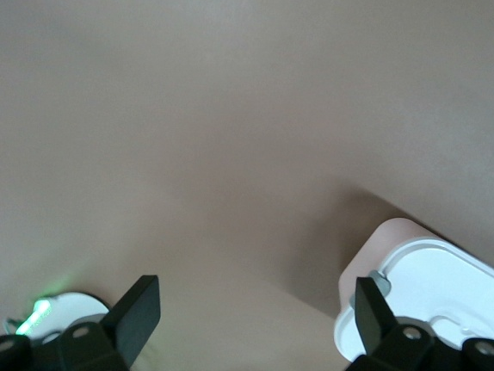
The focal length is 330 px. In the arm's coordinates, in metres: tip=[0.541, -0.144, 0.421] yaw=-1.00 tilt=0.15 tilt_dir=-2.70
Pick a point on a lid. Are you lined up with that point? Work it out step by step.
Lid: pixel (444, 288)
Going straight down, the gripper lands at: (276, 147)
Offset right in the picture ≈ 0.235 m
Offset up in the picture ≈ -0.178 m
Picture right, in the arm's axes = (cos(yaw), sin(yaw)) = (cos(-1.00), sin(-1.00)) = (0.540, -0.841)
Picture up, in the arm's axes = (-sin(yaw), cos(yaw)) = (0.841, 0.540)
Move = offset right × picture right + offset up × picture up = 0.235 × (0.540, -0.841) + (-0.178) × (0.841, 0.540) = (-0.023, -0.294) m
New position = tip + move = (0.541, -0.144) + (-0.023, -0.294) = (0.518, -0.438) m
Distance to move = √((-0.023)² + (-0.294)²) = 0.295 m
Lined up (within 0.02 m)? 0.295 ≥ 0.02, so no
